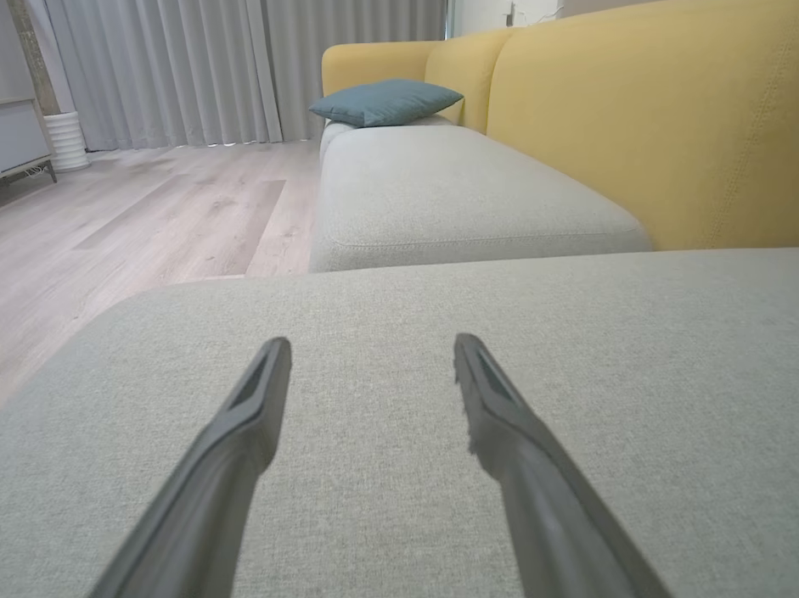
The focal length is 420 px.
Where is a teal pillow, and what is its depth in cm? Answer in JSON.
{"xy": [391, 102], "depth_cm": 157.9}
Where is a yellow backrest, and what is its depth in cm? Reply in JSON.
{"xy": [719, 102], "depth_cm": 56.5}
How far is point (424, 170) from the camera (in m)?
0.87
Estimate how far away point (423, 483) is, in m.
0.22
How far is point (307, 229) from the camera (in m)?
1.64
